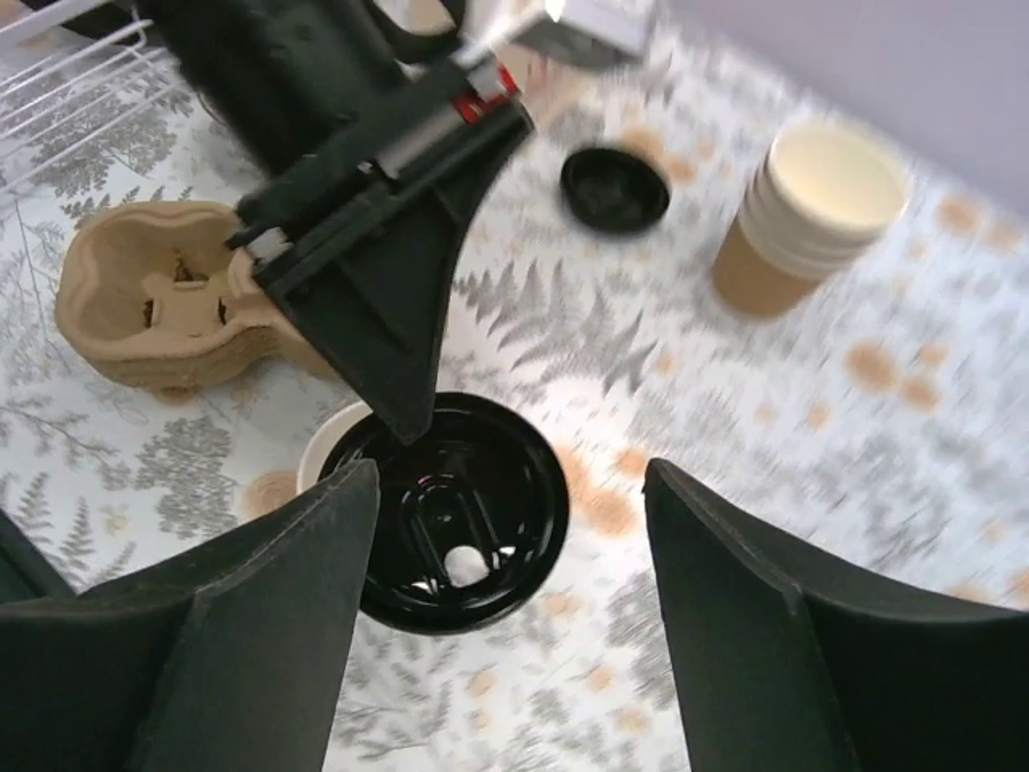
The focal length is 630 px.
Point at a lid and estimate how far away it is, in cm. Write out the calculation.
Pixel: (616, 193)
Edges: (559, 178), (667, 205)
Apparent span = √((667 − 559)² + (205 − 178)²) = 111 px
Physical span ≈ 8.7 cm
Depth = focal length × physical span / apparent span = 630 × 8.7 / 111 = 49.4 cm
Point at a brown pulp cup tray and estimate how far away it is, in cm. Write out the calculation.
Pixel: (163, 309)
Edges: (181, 202), (198, 386)
Apparent span = √((198 − 181)² + (386 − 202)²) = 185 px
Physical span ≈ 11.1 cm
Depth = focal length × physical span / apparent span = 630 × 11.1 / 185 = 37.8 cm
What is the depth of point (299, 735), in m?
0.100
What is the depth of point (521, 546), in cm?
22.5
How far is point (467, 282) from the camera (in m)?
0.468
